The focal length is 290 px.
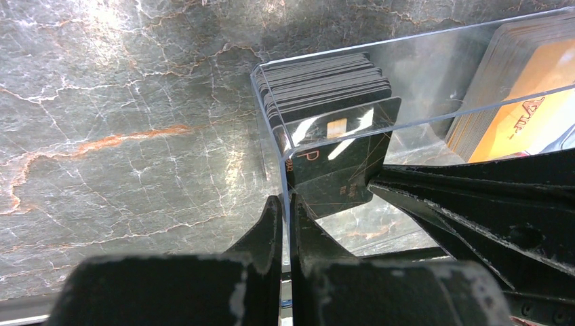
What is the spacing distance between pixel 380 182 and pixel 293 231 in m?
0.076

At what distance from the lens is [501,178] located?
116 millimetres

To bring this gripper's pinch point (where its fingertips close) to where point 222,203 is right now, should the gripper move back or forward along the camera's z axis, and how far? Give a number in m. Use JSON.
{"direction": "forward", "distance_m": 0.054}

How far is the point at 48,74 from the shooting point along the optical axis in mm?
116

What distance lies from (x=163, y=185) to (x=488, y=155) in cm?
21.1

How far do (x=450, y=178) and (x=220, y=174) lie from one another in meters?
0.127

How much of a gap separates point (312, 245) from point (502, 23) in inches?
6.67

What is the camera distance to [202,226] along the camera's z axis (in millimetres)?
217

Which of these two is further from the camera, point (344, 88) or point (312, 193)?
point (312, 193)

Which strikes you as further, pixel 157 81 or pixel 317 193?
pixel 317 193

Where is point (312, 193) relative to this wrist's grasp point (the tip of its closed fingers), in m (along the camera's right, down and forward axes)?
(0.013, -0.003, 0.005)

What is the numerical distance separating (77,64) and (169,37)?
38 millimetres

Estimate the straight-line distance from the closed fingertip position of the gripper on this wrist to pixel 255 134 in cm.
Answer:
4.5

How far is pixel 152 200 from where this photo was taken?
0.598ft

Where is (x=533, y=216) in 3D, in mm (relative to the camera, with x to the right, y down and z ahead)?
(83, 18, 100)

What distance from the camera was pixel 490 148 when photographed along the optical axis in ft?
0.624

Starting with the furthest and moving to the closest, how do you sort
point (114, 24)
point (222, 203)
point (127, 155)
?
point (222, 203), point (127, 155), point (114, 24)

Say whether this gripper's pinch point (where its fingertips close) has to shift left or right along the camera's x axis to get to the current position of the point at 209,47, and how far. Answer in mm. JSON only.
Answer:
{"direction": "left", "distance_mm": 34}

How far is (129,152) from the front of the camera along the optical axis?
0.500 feet

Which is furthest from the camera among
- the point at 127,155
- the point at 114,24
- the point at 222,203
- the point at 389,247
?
the point at 389,247

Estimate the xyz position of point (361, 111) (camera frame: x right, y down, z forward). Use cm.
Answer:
(2.9, -2.2, 12.3)

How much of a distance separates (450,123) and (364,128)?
12.0 cm

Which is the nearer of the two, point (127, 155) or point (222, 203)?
point (127, 155)

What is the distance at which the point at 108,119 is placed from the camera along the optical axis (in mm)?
136

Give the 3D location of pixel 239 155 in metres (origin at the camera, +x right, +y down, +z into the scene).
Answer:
(-0.032, -0.006, 0.177)

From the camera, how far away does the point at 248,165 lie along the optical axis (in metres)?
0.185

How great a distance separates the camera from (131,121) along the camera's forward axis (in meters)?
0.140
